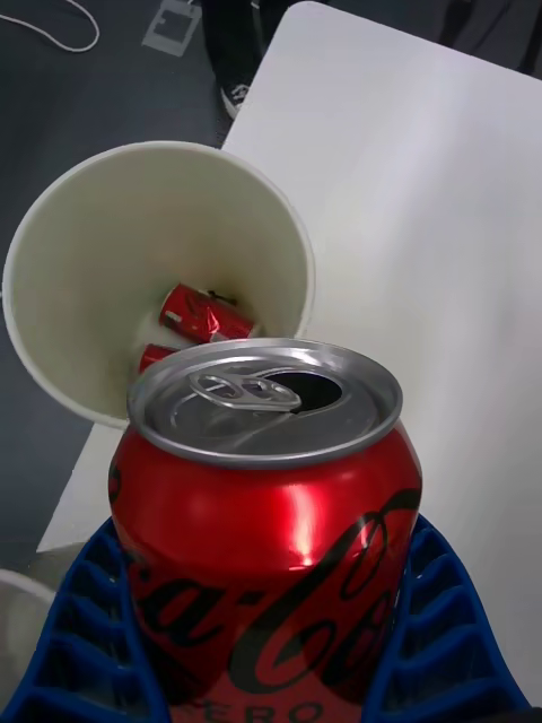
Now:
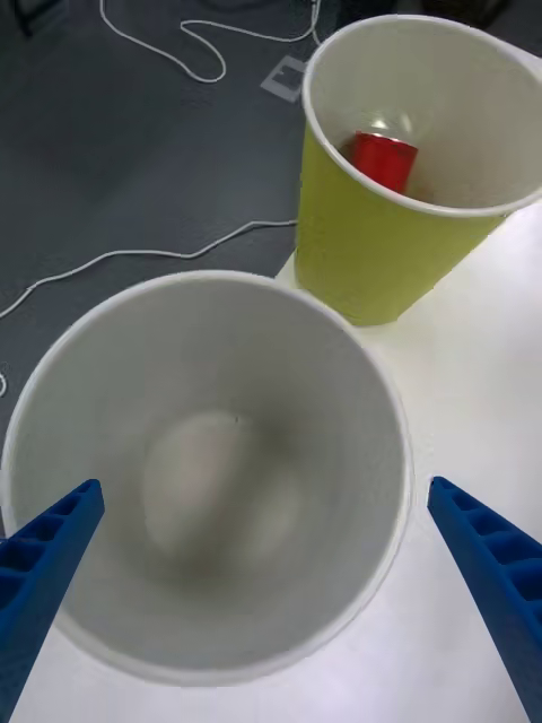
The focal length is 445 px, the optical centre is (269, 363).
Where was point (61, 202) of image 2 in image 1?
out of view
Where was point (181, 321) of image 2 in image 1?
out of view
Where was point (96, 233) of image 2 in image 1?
out of view
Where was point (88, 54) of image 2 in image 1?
out of view
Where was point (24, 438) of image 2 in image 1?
out of view
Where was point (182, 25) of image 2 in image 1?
out of view
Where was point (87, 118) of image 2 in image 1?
out of view
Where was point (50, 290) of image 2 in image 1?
out of view
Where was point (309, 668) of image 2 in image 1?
out of view
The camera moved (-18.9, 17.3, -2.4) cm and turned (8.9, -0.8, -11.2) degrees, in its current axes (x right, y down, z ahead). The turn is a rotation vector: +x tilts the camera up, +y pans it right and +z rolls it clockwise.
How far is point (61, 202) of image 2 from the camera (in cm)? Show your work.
Match in image 1: out of view, so can't triangulate
Depth by eye ≈ 138.4 cm
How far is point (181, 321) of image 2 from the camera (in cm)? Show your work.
Match in image 1: out of view, so can't triangulate
Depth by eye ≈ 30.7 cm
